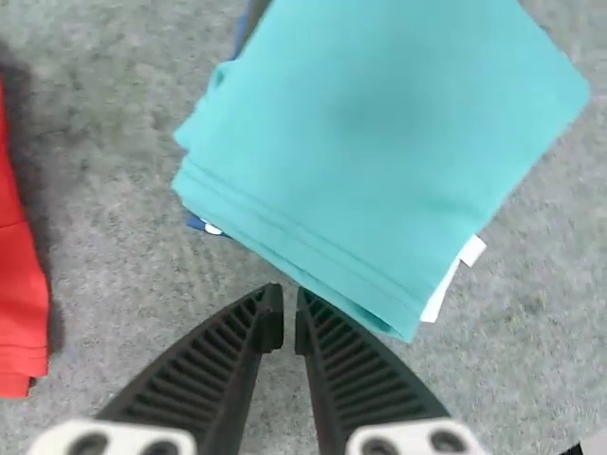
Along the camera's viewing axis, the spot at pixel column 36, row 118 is 9.9 in out.
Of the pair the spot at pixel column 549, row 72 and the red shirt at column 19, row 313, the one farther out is the red shirt at column 19, row 313.
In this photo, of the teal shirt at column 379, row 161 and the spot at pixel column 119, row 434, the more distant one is the teal shirt at column 379, row 161.
